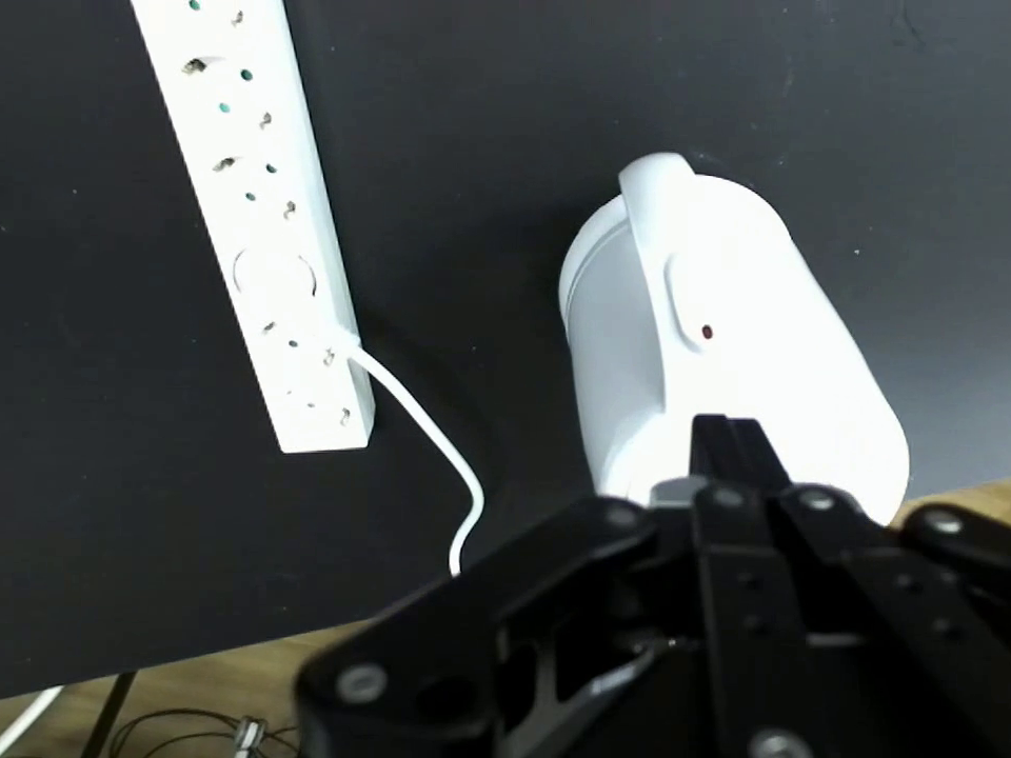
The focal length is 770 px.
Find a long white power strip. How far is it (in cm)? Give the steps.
Location: (219, 40)
Opposite edges: (210, 235), (327, 197)
Span in the image = √((327 - 210)² + (235 - 197)²) = 123 px
Actual span ≈ 5.7 cm
Distance from the camera = focal length × actual span / span in the image = 770 × 5.7 / 123 = 35.7 cm
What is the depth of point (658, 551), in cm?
12.2
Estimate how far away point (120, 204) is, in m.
0.391
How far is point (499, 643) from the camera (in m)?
0.094
